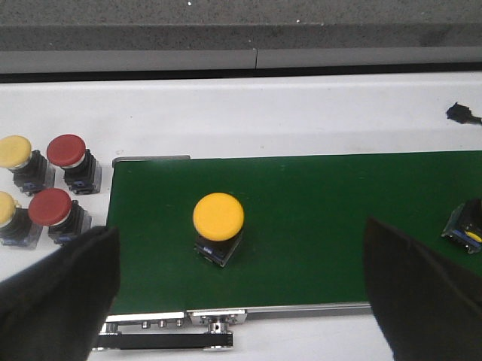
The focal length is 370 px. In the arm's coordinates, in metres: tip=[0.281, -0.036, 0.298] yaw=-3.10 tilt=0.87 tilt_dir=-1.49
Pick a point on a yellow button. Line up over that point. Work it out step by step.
Yellow button: at (218, 216)
Going straight down, the gripper lands at: (243, 341)
Offset right in the picture ≈ -0.020 m
Offset up in the picture ≈ 0.079 m
Picture right, in the arm's axes = (cos(yaw), sin(yaw)) = (cos(-3.10), sin(-3.10)) = (-0.999, -0.042)
Picture up, in the arm's axes = (-sin(yaw), cos(yaw)) = (0.042, -0.999)
Move = offset right × picture right + offset up × picture up = -0.020 × (-0.999, -0.042) + 0.079 × (0.042, -0.999) = (0.023, -0.078) m
New position = tip + move = (0.281, -0.036) + (0.023, -0.078) = (0.304, -0.114) m
Distance to move = √(0.023² + (-0.078)²) = 0.081 m
Lined up to begin with (within 0.02 m)? 0.081 ≥ 0.02, so no
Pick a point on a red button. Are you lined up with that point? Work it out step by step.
Red button: at (50, 204)
Going straight down, the gripper lands at: (243, 341)
Offset right in the picture ≈ -0.182 m
Offset up in the picture ≈ 0.108 m
Picture right, in the arm's axes = (cos(yaw), sin(yaw)) = (cos(-3.10), sin(-3.10)) = (-0.999, -0.042)
Picture up, in the arm's axes = (-sin(yaw), cos(yaw)) = (0.042, -0.999)
Move = offset right × picture right + offset up × picture up = -0.182 × (-0.999, -0.042) + 0.108 × (0.042, -0.999) = (0.186, -0.100) m
New position = tip + move = (0.281, -0.036) + (0.186, -0.100) = (0.467, -0.136) m
Distance to move = √(0.186² + (-0.100)²) = 0.211 m
Lined up (within 0.02 m)? 0.211 ≥ 0.02, so no
